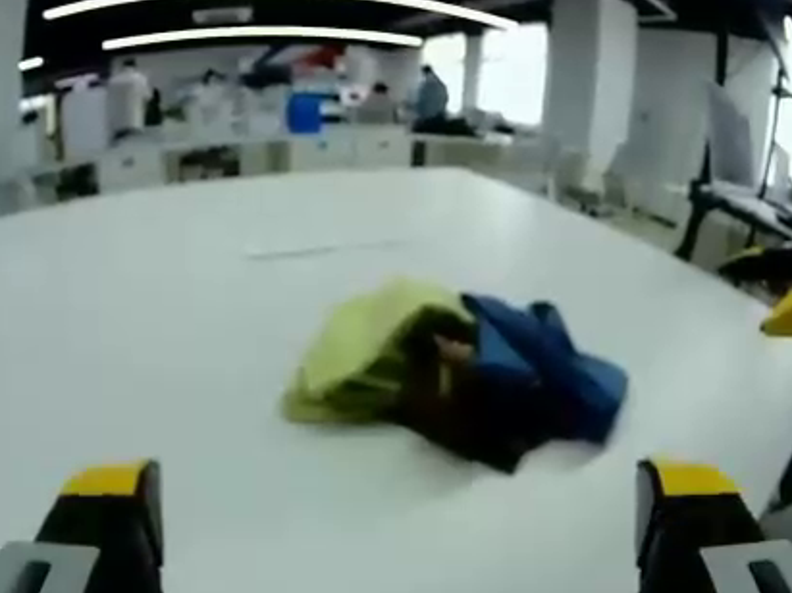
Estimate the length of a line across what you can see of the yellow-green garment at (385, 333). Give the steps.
Actual span ≈ 13.5 cm
Endpoints: (300, 421), (432, 286)
Apparent span = √((432 - 300)² + (421 - 286)²) = 189 px
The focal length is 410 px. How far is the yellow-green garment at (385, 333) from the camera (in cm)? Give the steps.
Distance = focal length × actual span / apparent span = 410 × 13.5 / 189 = 29.3 cm
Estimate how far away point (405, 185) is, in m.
1.001
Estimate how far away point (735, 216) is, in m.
0.632
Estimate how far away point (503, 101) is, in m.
5.113
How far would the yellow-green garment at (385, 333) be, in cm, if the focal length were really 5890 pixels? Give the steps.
Distance = focal length × actual span / apparent span = 5890 × 13.5 / 189 = 420.7 cm
